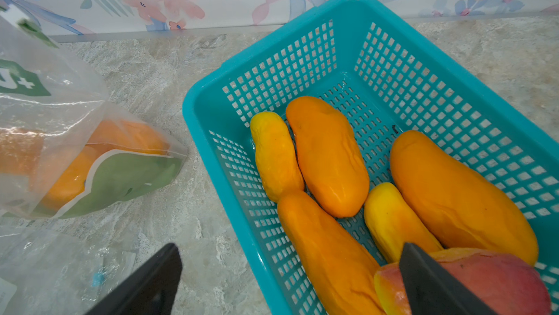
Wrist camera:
How far is the yellow mango seen at (395,227) beyond where the jaws currently end, along the gripper axis? -> About 4.2 inches
Depth to the teal basket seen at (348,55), please. -> About 14.0 inches
In which direction and by how much should the end effector translate sideways to align with the yellow mango seen at (395,227)? -> Right 4.1 inches
Is the bag seen at (72,156) less than 20 inches from the gripper's fingertips? Reply YES or NO. -> YES
What planar move lines the claw up with the teal basket, no forward motion? -> Right 3.2 inches, up 0.7 inches
